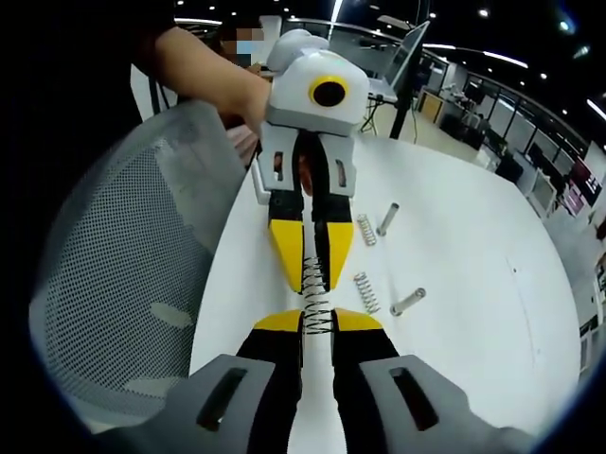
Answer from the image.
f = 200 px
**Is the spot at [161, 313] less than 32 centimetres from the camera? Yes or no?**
Yes

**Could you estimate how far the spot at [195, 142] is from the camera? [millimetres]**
243 millimetres from the camera.

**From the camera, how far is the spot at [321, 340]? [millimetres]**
Estimated at 184 millimetres.

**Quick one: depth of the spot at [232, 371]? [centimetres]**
The spot at [232, 371] sits about 4.9 centimetres away.

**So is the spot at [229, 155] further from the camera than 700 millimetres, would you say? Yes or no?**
No

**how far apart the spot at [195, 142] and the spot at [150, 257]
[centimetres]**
Roughly 17.6 centimetres.

